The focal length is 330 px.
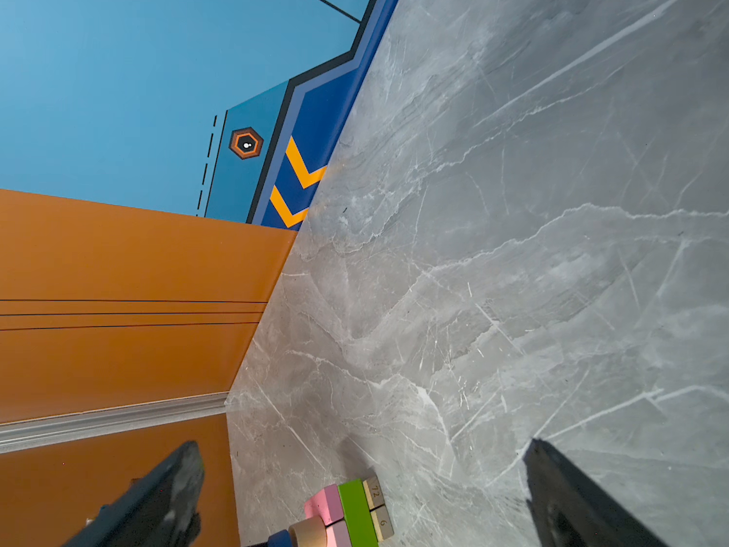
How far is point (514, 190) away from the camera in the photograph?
0.243 meters

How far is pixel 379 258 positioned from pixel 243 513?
2.292 feet

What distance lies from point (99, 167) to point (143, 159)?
0.166 feet

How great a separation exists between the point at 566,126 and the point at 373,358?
27.0 centimetres

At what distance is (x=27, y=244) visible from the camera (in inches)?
17.77

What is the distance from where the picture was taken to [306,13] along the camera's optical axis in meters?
0.381

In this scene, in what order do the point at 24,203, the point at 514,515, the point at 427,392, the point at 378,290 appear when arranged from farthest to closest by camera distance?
the point at 24,203 > the point at 378,290 > the point at 427,392 > the point at 514,515

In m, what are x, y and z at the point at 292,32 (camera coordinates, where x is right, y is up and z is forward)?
(-0.086, 0.269, 0.390)

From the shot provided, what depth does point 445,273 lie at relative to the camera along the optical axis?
0.966ft

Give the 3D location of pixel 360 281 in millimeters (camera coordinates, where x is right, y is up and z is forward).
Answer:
(-5, -8, 403)

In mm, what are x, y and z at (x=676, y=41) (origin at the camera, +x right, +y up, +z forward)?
(165, 114, 172)

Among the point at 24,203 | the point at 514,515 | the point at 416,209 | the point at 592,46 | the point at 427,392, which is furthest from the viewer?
the point at 24,203

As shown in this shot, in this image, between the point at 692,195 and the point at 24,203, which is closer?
the point at 692,195

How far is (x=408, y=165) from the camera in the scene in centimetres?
34.1

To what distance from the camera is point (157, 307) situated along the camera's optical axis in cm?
62.3

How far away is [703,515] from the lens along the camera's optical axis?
0.515ft

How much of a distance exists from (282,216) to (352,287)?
23.2cm

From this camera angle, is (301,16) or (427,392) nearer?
(427,392)

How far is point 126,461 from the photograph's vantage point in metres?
0.780

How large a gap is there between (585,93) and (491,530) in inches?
11.47

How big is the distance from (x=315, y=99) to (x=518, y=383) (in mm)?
411

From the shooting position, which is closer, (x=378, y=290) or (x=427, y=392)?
(x=427, y=392)

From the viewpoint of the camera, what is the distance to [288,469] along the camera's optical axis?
54.8 centimetres
